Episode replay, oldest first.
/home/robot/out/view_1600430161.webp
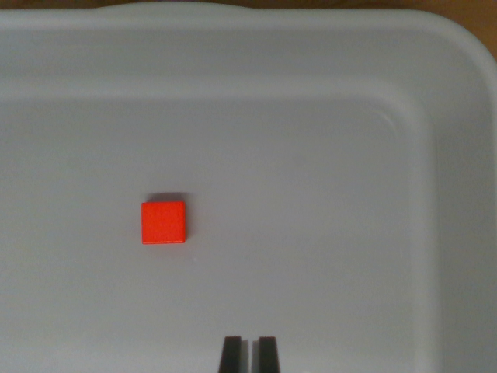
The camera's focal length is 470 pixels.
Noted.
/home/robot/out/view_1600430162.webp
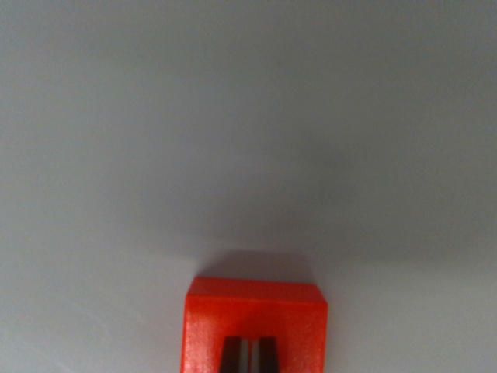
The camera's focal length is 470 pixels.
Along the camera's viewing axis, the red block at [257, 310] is 14.7 cm out.
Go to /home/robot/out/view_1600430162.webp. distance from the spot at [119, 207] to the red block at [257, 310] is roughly 5.8 cm
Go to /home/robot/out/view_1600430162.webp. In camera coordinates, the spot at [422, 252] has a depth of 16.5 cm.
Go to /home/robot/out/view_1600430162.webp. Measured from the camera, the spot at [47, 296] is 16.4 cm away.
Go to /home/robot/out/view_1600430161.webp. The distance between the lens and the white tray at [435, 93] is 48.6 cm.
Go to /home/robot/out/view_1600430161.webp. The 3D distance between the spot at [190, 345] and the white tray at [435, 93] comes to 36.6 cm.
